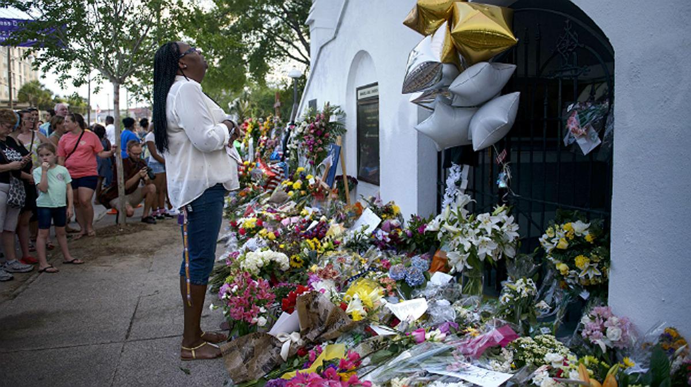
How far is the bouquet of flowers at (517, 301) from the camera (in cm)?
319.3
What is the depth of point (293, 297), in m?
3.60
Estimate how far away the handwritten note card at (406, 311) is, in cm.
340.3
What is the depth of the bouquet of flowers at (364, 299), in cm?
339.5
